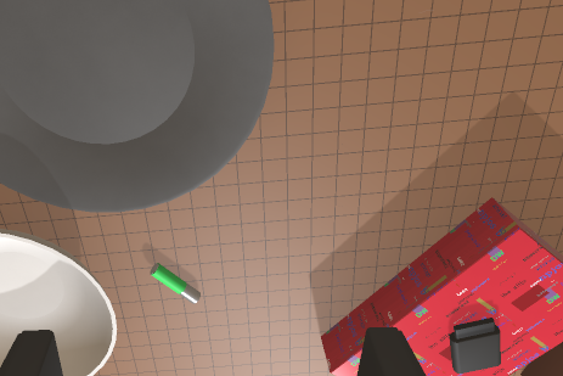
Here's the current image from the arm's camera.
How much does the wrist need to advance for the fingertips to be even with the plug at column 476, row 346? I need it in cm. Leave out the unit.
17.5
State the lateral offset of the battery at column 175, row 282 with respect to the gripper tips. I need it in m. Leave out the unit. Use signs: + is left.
+0.026
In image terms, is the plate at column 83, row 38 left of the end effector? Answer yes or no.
Yes.
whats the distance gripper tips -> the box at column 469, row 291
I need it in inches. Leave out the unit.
11.7
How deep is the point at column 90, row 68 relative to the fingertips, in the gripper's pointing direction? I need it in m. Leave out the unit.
0.213
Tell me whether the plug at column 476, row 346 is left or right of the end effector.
right
